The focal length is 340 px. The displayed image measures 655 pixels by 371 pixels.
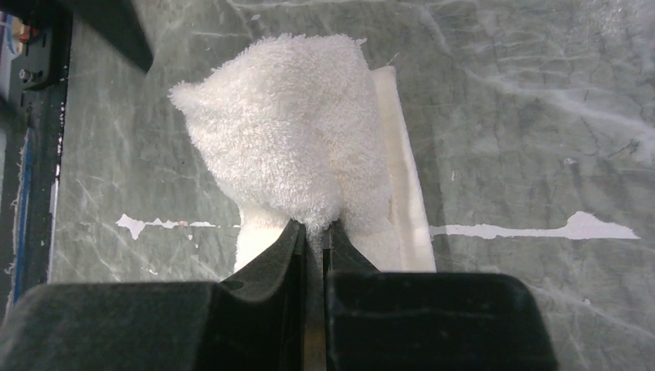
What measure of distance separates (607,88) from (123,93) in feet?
1.08

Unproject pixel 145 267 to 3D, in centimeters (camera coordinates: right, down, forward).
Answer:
(-14.2, 6.3, 25.2)

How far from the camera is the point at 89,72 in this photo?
317mm

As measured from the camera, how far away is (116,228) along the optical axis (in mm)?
275

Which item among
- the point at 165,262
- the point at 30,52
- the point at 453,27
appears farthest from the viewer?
the point at 30,52

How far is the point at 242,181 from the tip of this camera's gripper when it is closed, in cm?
4.1

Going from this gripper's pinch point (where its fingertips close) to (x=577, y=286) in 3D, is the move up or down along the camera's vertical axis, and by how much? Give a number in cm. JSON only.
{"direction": "down", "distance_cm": 2.0}

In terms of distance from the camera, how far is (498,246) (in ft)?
0.46

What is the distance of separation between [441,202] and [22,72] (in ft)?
1.45

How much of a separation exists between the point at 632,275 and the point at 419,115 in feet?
0.34

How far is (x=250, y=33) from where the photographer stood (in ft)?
0.72

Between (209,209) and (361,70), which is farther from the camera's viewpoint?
(209,209)

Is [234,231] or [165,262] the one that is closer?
[234,231]

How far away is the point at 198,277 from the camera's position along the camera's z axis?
22.4 centimetres

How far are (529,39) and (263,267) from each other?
0.465ft

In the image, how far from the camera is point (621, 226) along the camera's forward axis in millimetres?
122

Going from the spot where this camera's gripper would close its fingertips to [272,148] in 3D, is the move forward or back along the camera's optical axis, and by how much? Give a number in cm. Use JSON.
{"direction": "back", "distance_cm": 2.8}

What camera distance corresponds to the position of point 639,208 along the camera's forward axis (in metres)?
0.12

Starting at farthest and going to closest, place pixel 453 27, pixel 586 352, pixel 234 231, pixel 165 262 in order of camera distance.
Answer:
pixel 165 262, pixel 234 231, pixel 453 27, pixel 586 352

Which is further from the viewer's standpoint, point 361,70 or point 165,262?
point 165,262

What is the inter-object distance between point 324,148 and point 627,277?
120mm

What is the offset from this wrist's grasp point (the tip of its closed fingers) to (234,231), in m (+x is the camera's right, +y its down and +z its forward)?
(-0.057, 0.011, 0.063)

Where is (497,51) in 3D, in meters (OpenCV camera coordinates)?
(0.072, -0.058, 0.147)

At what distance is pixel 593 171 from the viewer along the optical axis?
0.13m

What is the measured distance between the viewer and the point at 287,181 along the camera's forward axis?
123mm

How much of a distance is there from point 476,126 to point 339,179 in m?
0.07

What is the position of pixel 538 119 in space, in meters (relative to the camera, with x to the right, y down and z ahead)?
(0.085, -0.027, 0.137)
